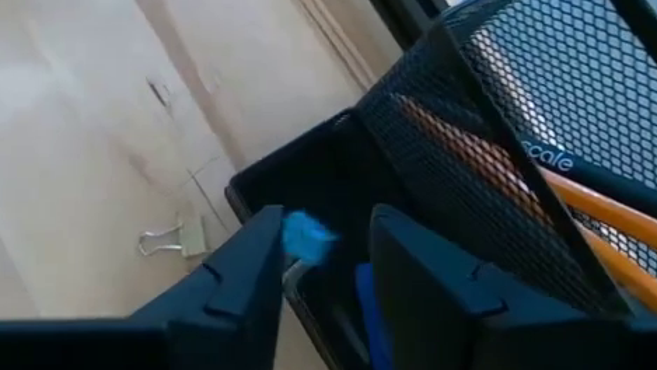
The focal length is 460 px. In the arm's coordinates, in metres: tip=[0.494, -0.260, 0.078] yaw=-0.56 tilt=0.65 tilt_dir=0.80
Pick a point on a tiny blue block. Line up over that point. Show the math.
Tiny blue block: at (306, 234)
Spot straight below the gripper: (287, 244)
Gap right in the image ≈ 0.007 m
Gap up in the image ≈ 0.004 m
Image right, in the arm's axes = (cos(yaw), sin(yaw)) = (cos(-0.56), sin(-0.56)) = (0.847, -0.531)
Image up, in the arm's axes = (-sin(yaw), cos(yaw)) = (0.531, 0.847)
Move = gap right · image right + gap up · image up = 0.007 · (0.847, -0.531) + 0.004 · (0.531, 0.847) = (0.008, 0.000) m
Goal = tip + move = (0.494, -0.260) + (0.008, 0.000) = (0.502, -0.260) m
Length of the move = √(0.008² + 0.000²) = 0.008 m
Lined up to begin with (within 0.02 m)? 0.008 < 0.02, so yes
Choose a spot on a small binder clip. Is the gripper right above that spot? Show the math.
Small binder clip: at (174, 238)
Spot straight below the gripper: (287, 244)
Gap right in the image ≈ -0.044 m
Gap up in the image ≈ 0.002 m
Image right, in the arm's axes = (cos(yaw), sin(yaw)) = (cos(-0.56), sin(-0.56)) = (0.847, -0.531)
Image up, in the arm's axes = (-sin(yaw), cos(yaw)) = (0.531, 0.847)
Move = gap right · image right + gap up · image up = -0.044 · (0.847, -0.531) + 0.002 · (0.531, 0.847) = (-0.036, 0.025) m
Goal = tip + move = (0.494, -0.260) + (-0.036, 0.025) = (0.458, -0.235) m
Length of the move = √((-0.036)² + 0.025²) = 0.044 m
Lined up (within 0.02 m)? 0.044 ≥ 0.02, so no
